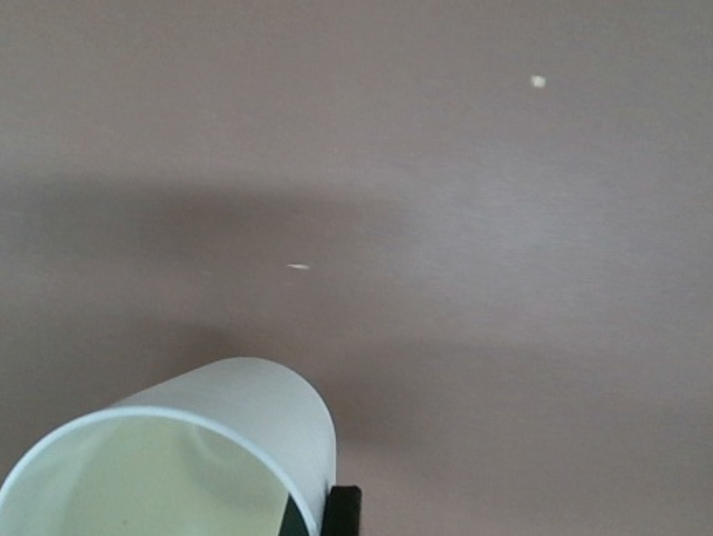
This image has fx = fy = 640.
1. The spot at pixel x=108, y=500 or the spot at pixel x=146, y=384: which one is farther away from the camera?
spot at pixel x=146, y=384
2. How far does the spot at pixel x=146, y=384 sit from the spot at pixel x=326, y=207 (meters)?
0.109
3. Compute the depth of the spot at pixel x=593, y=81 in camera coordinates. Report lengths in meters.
0.269
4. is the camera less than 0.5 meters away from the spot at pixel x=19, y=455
Yep.
